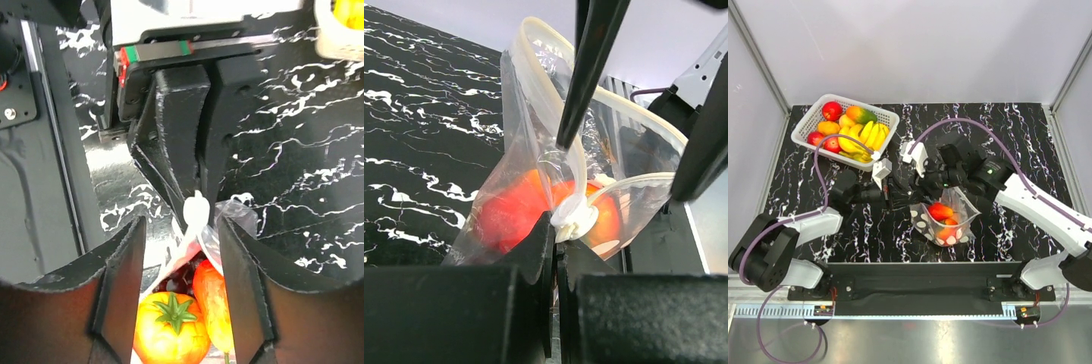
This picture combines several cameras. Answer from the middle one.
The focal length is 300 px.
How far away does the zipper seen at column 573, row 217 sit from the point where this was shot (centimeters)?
Approximately 10.7 cm

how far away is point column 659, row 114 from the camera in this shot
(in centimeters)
Approximately 41.9 cm

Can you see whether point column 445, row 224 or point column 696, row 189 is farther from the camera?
Point column 445, row 224

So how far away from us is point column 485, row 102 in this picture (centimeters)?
Approximately 50.9 cm

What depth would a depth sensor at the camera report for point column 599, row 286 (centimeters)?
Approximately 3.3 cm

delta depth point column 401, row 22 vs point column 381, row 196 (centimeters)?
Approximately 25.1 cm

